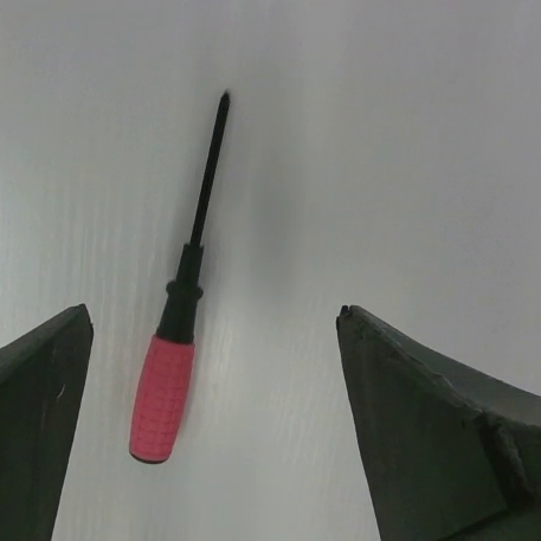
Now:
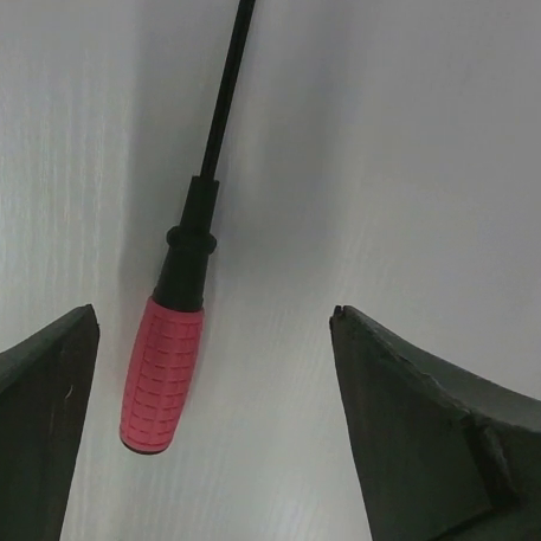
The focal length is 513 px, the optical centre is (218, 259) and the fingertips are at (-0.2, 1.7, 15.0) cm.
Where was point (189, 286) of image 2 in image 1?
[182, 324]
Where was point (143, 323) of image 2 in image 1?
[148, 356]
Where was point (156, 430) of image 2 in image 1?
[159, 441]
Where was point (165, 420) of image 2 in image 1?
[166, 432]
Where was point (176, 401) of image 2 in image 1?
[175, 416]
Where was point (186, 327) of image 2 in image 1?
[181, 355]
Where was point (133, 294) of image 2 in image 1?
[141, 335]
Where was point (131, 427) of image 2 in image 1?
[138, 439]
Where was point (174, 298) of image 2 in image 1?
[171, 333]
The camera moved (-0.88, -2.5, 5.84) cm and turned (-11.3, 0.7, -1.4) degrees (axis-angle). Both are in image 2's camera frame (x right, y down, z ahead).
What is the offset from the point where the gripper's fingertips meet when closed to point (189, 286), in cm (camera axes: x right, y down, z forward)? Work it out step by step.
Same point in image 1: (182, 324)
Lens distortion: small
Corrected for the turn = (182, 324) rotated by (11.3, -0.7, 1.4) degrees = (176, 221)
Shift in y = 221 − 286 = -65 px
Pixels from centre = 221 − 259 = -38 px
Depth = (focal length × move down − pixels from centre × move ahead) ÷ shift = (513 × (-2.5) − (-38) × 5.84) ÷ (-65) = (-1282.5 − (-221.92)) ÷ (-65) = -1060.58 ÷ (-65) = 16.3 cm
Right of the camera = (x − centre x) × depth ÷ focal length = (189 − 218) × 16.3 ÷ 513 = -0.9 cm
Down from the camera = (y − centre y) × depth ÷ focal length = (286 − 259) × 16.3 ÷ 513 = 0.9 cm
From the fingertips = (right, down, depth) − fingertips = (-0.9, 0.9, 16.3) − (-0.2, 1.7, 15.0) = (-0.7, -0.8, 1.3) cm
Would the fingertips close on that exact spot? maybe
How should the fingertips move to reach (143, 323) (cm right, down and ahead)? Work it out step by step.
Same point in image 1: (148, 356)
Lens distortion: small
Corrected for the turn = (148, 356) rotated by (11.3, -0.7, 1.4) degrees = (142, 252)
Shift in y = 252 − 323 = -71 px
Pixels from centre = 252 − 259 = -7 px
Depth = (focal length × move down − pixels from centre × move ahead) ÷ shift = (513 × (-2.5) − (-7) × 5.84) ÷ (-71) = (-1282.5 − (-40.88)) ÷ (-71) = -1241.62 ÷ (-71) = 17.5 cm
Right of the camera = (x − centre x) × depth ÷ focal length = (143 − 218) × 17.5 ÷ 513 = -2.6 cm
Down from the camera = (y − centre y) × depth ÷ focal length = (323 − 259) × 17.5 ÷ 513 = 2.2 cm
From the fingertips = (right, down, depth) − fingertips = (-2.6, 2.2, 17.5) − (-0.2, 1.7, 15.0) = (-2.4, 0.5, 2.5) cm
Would the fingertips close on that exact spot? no
